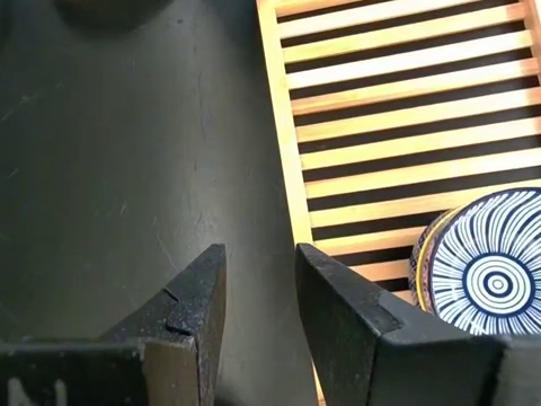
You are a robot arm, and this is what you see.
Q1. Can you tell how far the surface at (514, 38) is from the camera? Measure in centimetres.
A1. Around 36.9 centimetres

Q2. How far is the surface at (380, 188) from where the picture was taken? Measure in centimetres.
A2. Around 35.4 centimetres

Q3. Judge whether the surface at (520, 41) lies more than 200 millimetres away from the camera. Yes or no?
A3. Yes

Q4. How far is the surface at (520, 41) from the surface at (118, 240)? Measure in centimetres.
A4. Around 43.0 centimetres

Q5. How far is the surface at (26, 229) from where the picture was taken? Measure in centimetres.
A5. Around 36.0 centimetres

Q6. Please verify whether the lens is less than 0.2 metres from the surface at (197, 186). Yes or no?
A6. No

